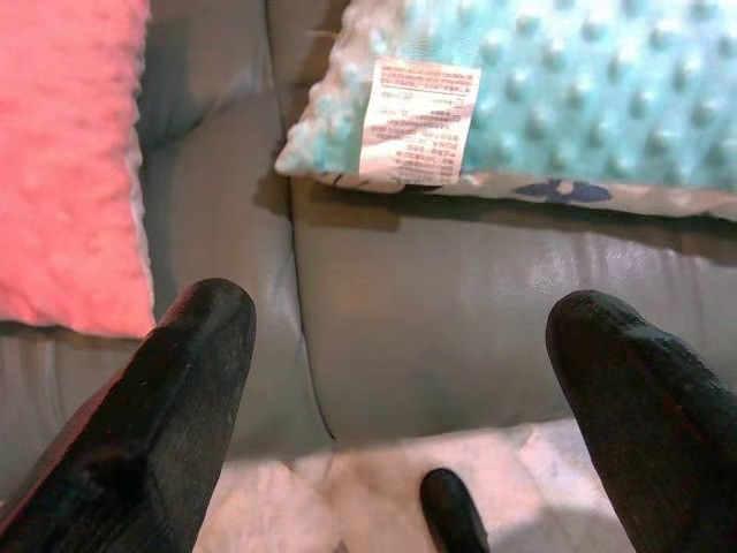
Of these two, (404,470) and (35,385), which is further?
(404,470)

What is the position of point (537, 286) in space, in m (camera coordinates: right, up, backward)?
(0.094, -0.006, -0.268)

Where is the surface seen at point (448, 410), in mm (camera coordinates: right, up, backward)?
(48, -85, -298)

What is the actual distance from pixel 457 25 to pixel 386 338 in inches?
6.52

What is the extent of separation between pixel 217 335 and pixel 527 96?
19.6 cm

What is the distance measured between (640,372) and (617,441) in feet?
0.044

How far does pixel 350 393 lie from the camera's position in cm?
28.5

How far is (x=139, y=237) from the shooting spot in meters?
0.245

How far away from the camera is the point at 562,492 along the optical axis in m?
0.662

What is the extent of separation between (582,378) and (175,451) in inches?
2.83

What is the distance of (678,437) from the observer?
0.063m

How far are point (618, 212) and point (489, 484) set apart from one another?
51.7 cm

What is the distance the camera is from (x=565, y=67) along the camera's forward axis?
21.4 cm

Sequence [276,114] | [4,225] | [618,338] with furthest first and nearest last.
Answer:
[276,114], [4,225], [618,338]

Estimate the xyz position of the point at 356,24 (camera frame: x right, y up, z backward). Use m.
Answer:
(-0.009, 0.133, -0.246)

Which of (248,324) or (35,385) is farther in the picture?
(35,385)

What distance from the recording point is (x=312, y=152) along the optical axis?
256mm

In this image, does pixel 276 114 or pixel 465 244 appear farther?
pixel 276 114

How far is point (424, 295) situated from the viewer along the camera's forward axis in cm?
27.0

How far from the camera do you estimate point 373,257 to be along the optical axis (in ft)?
0.904

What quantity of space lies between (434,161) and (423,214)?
0.048m

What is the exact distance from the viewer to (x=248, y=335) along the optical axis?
0.098 meters

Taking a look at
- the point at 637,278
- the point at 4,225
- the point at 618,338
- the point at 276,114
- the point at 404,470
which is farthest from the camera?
the point at 404,470
